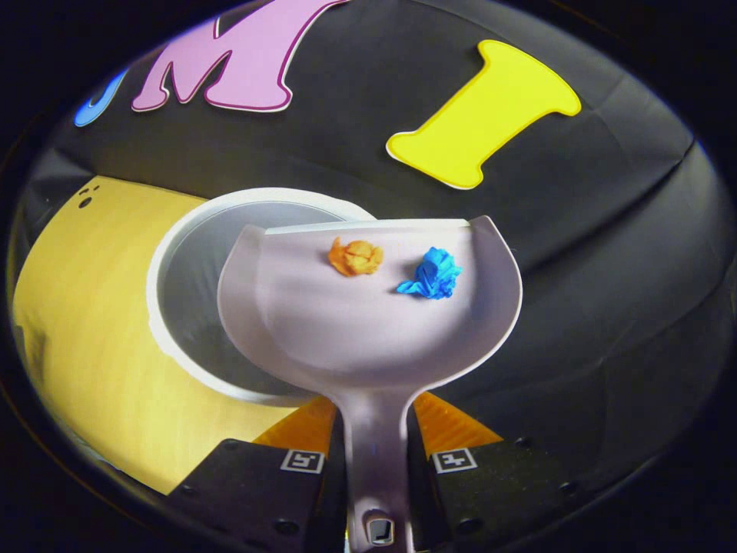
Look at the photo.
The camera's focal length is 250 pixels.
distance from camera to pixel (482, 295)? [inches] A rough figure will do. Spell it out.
seven inches

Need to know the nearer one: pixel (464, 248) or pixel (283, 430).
pixel (283, 430)

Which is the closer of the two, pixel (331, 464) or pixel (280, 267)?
pixel (331, 464)

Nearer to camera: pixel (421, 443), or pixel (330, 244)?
pixel (421, 443)

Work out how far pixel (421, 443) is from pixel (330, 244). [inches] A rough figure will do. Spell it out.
seven inches

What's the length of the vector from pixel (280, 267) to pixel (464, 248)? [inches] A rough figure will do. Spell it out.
six inches

